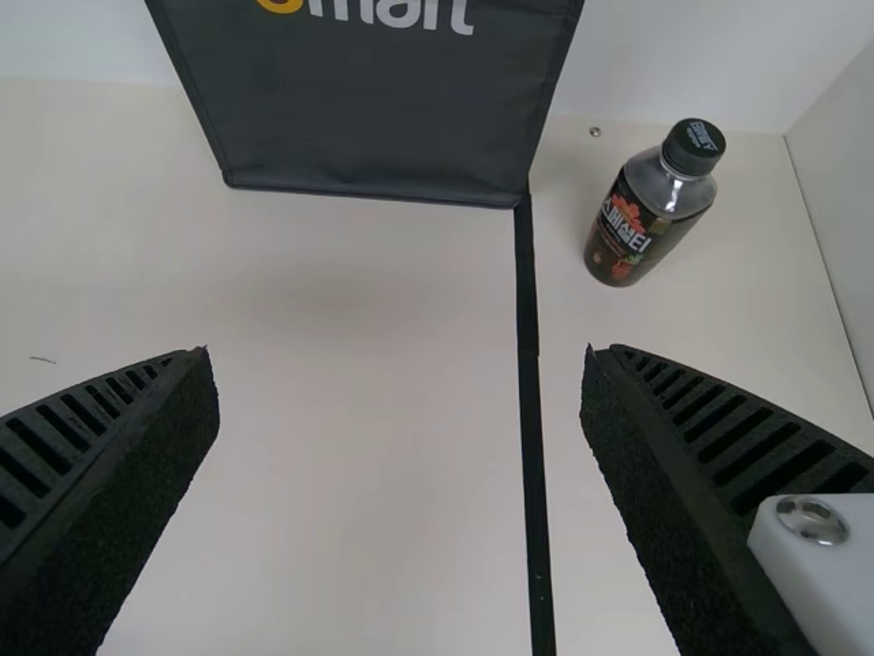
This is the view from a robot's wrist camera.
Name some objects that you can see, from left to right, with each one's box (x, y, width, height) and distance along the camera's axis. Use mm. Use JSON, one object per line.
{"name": "black fabric bag", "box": [146, 0, 437, 208], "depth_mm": 428}
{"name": "plastic beverage bottle", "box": [584, 119, 143, 168], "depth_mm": 395}

